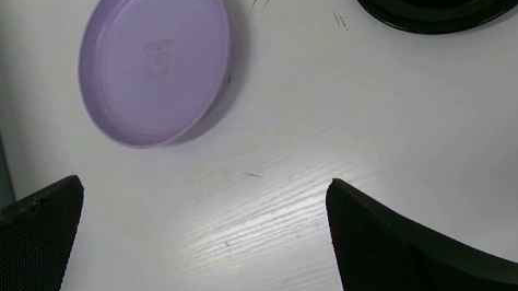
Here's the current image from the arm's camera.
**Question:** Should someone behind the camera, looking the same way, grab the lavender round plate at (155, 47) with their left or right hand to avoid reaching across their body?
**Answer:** left

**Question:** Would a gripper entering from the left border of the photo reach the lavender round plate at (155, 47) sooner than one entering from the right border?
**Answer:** yes

